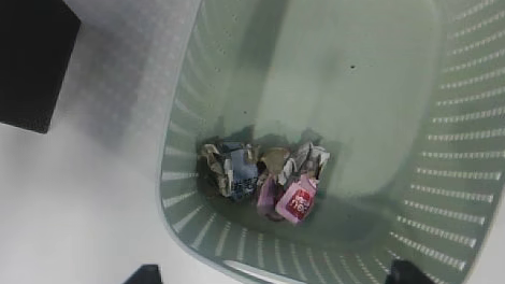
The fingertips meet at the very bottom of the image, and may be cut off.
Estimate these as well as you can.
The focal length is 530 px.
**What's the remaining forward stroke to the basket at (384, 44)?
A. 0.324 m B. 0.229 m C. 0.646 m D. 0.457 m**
B. 0.229 m

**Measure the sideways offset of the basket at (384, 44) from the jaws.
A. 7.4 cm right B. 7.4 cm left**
A. 7.4 cm right

